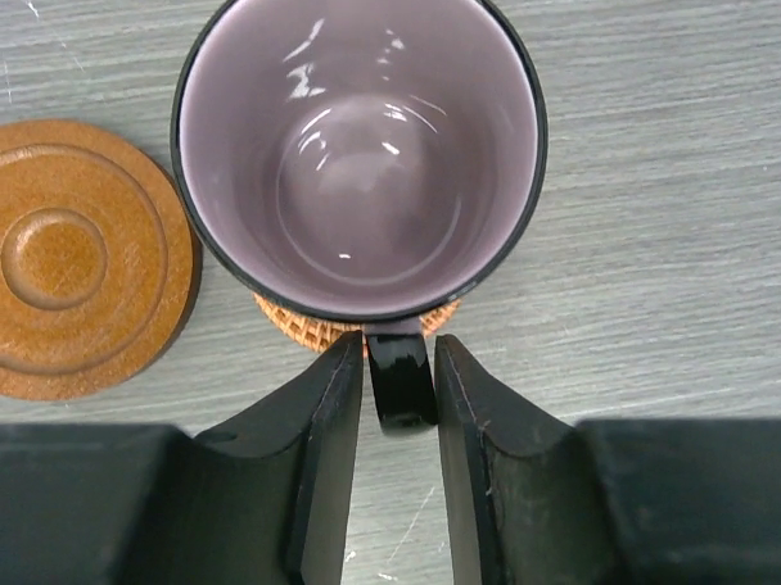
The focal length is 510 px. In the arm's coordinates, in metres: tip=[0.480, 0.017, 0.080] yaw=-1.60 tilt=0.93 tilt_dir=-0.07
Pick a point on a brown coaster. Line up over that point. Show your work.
Brown coaster: pixel (100, 248)
Going straight down, the gripper lands at: (396, 343)
Gap right in the image ≈ -0.116 m
Gap up in the image ≈ 0.035 m
Image right, in the arm's axes = (cos(yaw), sin(yaw)) = (cos(-1.60), sin(-1.60)) = (-0.029, -1.000)
Image up, in the arm's axes = (-sin(yaw), cos(yaw)) = (1.000, -0.029)
Move = gap right × image right + gap up × image up = -0.116 × (-0.029, -1.000) + 0.035 × (1.000, -0.029) = (0.038, 0.115) m
Goal = tip + move = (0.480, 0.017) + (0.038, 0.115) = (0.518, 0.132) m
Distance to move = √(0.038² + 0.115²) = 0.121 m
Lined up to begin with (within 0.02 m)? 0.121 ≥ 0.02, so no
